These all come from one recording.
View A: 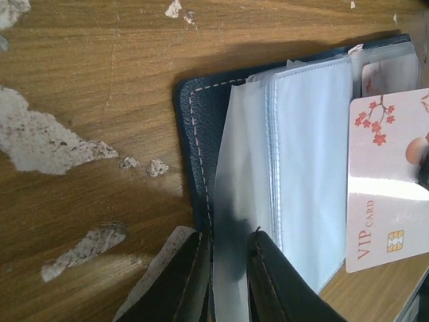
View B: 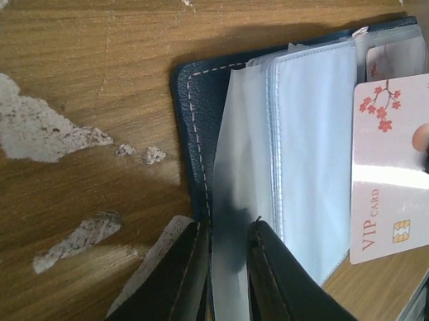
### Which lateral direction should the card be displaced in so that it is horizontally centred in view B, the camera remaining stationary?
left

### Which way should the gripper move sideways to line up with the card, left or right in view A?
right

